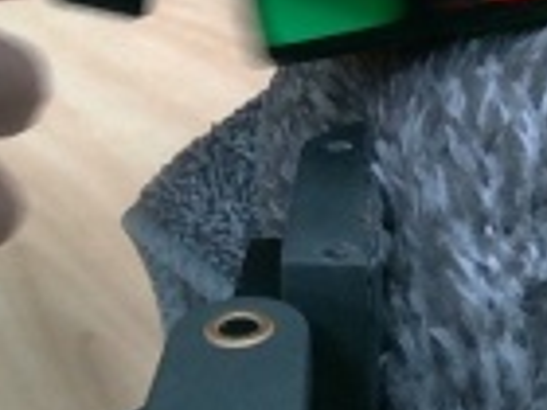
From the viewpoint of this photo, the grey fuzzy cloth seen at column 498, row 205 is 79 millimetres away.
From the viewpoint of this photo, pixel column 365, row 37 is 91 millimetres away.
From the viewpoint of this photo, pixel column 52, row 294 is 266 millimetres away.
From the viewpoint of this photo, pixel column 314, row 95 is 98 millimetres away.
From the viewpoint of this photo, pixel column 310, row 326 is 76 millimetres away.
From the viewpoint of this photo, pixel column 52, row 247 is 283 millimetres away.
